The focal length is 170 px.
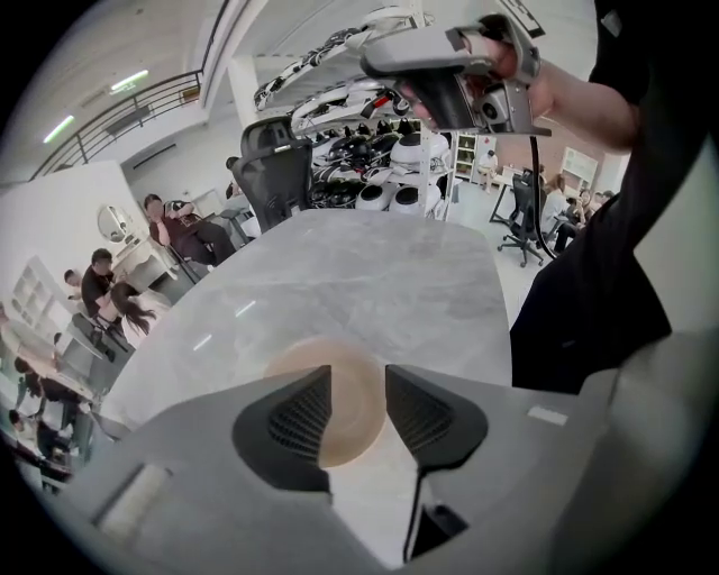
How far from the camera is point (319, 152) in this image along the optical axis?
4.272 ft

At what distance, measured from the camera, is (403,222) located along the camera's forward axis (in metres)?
0.46

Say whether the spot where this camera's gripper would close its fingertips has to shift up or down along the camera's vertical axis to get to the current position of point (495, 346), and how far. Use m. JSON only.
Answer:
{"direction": "down", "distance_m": 0.032}

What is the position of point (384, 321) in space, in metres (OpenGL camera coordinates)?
(0.039, -0.055, -0.243)

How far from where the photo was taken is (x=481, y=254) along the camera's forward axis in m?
0.32

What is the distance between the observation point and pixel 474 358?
184mm

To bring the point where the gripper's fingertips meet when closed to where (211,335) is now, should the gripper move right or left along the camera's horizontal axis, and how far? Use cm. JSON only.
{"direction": "left", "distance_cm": 28.2}

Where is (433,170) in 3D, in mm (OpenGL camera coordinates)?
(461, 705, -882)

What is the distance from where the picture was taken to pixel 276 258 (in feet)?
1.31

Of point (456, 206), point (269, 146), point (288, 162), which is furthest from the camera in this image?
point (456, 206)

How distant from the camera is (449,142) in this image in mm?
932

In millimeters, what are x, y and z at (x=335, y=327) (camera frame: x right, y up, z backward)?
(-34, -64, -246)

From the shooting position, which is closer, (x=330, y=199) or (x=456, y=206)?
(x=330, y=199)

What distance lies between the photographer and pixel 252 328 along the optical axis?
25.7cm

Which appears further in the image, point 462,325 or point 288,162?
point 288,162

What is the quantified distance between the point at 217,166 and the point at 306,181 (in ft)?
15.75

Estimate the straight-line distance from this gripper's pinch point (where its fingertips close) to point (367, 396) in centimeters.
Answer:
9.2

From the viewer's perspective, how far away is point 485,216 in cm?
262.7

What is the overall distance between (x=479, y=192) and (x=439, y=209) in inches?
155.21

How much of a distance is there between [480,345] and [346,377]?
0.18 meters

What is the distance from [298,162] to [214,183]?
4.85 metres

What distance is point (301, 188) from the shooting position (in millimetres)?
1009

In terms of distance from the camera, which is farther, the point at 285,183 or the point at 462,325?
the point at 285,183

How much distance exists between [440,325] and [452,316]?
0.03 metres

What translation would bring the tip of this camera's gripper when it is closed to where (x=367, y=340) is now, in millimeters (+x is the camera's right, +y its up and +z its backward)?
(5, -24, -115)

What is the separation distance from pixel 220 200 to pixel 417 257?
5839 mm

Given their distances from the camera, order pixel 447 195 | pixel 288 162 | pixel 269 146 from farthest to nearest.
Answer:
pixel 447 195 > pixel 288 162 > pixel 269 146
